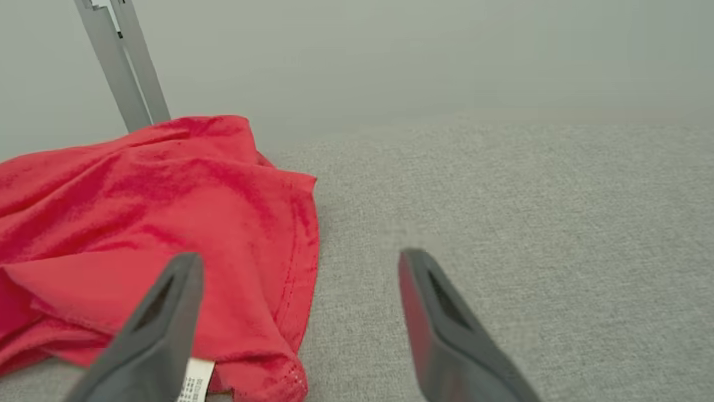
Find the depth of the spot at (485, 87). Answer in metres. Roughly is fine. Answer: 0.78 m
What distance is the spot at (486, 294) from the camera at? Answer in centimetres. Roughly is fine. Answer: 27 cm
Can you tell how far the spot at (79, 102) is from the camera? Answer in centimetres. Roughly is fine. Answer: 72 cm
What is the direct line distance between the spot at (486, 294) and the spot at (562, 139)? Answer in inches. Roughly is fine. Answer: 8 in
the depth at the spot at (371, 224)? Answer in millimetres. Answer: 324 mm
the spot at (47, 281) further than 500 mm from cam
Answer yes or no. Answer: no
